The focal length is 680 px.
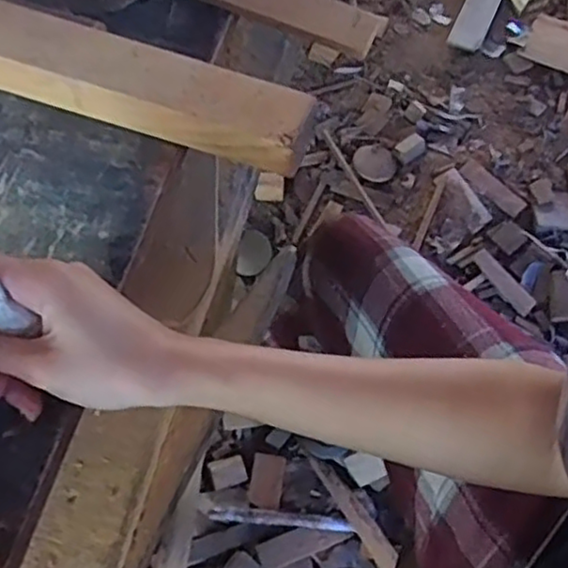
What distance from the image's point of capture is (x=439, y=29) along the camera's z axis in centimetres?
147.6

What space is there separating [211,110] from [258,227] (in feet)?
2.851

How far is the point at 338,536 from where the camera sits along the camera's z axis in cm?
103.2

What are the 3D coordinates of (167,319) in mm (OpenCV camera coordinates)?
(-82, 26, 511)

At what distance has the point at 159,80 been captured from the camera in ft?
1.453

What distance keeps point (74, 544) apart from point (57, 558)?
0.012m

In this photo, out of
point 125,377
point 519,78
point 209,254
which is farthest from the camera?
point 519,78

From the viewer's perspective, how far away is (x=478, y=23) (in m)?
1.435

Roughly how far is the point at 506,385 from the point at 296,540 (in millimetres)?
728

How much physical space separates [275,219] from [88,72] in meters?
0.872

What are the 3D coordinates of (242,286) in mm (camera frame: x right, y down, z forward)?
(-69, 5, 1241)

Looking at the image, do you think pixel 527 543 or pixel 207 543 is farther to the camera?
pixel 207 543

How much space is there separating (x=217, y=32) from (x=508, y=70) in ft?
3.433

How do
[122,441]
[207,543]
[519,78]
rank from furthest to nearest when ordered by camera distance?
[519,78] → [207,543] → [122,441]

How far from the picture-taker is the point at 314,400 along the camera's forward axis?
375mm

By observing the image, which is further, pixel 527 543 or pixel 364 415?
pixel 527 543

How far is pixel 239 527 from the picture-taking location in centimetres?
102.2

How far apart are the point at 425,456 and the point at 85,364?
0.193m

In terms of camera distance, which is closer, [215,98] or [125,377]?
[125,377]

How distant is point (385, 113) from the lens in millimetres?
1372

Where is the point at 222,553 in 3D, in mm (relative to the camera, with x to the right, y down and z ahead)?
(-84, 392, 1010)

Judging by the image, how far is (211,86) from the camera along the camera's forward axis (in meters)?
0.444

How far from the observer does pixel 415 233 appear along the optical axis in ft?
4.057
